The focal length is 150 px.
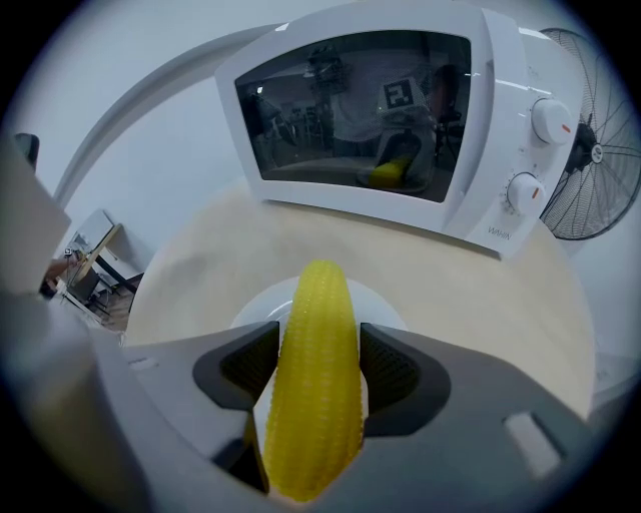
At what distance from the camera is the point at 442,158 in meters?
0.112

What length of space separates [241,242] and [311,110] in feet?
0.655

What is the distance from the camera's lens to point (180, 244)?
9.43 inches

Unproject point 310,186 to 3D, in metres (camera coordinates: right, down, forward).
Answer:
(-0.016, -0.094, 0.211)

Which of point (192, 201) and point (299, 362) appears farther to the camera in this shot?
point (192, 201)

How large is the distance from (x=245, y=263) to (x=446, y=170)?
254mm

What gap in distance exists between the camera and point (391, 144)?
0.129 metres

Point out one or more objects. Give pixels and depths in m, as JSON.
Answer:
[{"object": "cob", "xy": [316, 380], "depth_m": 0.061}]

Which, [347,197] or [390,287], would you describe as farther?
[347,197]

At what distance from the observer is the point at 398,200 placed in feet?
0.539

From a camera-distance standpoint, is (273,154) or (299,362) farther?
(273,154)

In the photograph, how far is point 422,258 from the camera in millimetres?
158

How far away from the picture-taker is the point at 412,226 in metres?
0.192

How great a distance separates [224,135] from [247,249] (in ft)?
1.585

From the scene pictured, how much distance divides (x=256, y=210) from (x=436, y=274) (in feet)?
0.986

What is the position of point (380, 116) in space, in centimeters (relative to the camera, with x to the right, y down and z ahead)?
(5.7, -13.2, 11.4)

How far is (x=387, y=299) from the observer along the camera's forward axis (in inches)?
5.24

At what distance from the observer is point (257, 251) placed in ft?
0.642
